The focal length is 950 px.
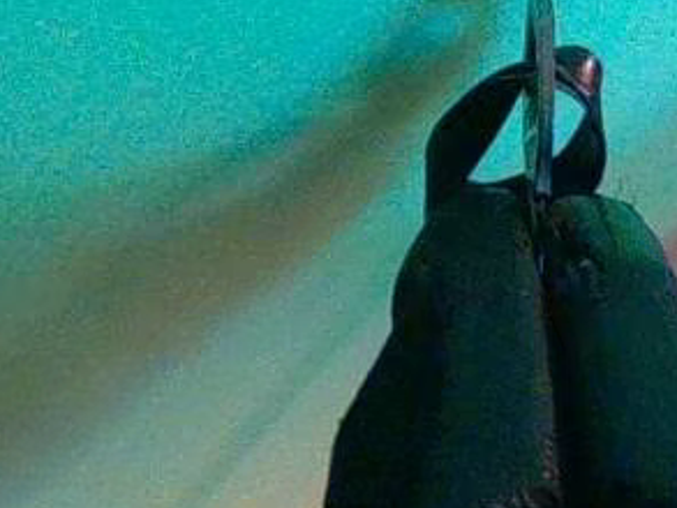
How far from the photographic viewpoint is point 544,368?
0.221 feet

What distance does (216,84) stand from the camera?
8.3cm

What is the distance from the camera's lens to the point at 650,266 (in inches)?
2.99

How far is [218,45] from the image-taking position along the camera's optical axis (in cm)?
8.0

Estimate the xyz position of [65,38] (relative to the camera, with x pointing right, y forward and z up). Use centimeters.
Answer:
(-2.0, 7.1, 1.6)

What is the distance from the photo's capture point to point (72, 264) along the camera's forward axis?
0.307 feet

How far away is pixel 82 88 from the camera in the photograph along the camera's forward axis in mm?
76

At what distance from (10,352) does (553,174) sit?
59 mm

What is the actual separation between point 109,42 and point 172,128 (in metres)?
0.013

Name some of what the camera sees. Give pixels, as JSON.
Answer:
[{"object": "key ring", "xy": [539, 91]}]

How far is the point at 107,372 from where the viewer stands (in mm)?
116

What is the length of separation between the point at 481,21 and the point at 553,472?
0.054 m

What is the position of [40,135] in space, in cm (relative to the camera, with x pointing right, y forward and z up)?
(-2.4, 7.8, 1.0)

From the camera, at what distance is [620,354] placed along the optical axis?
0.066 meters
